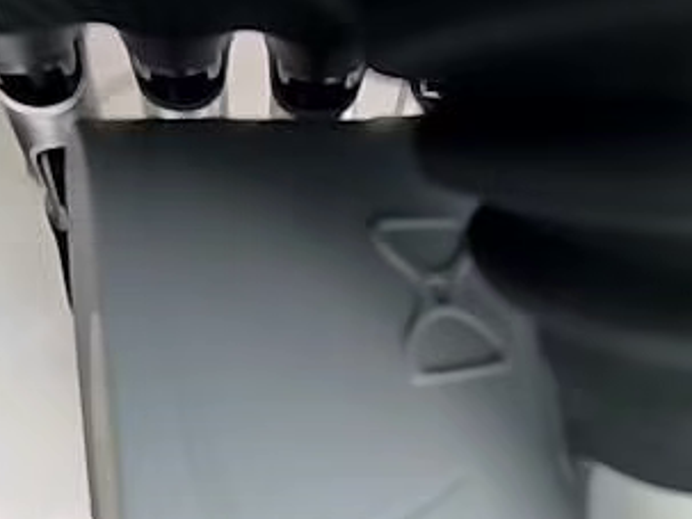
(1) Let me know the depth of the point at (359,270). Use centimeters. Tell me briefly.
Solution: About 8.5 centimeters.
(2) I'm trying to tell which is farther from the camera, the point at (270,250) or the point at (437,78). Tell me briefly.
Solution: Looks like the point at (270,250).
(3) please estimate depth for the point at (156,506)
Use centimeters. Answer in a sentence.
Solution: It's 7.3 centimeters away.
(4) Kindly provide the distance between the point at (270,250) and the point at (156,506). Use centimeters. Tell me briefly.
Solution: About 3.2 centimeters, straight-line.
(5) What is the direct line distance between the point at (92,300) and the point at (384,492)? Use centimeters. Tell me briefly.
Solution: Around 4.0 centimeters.
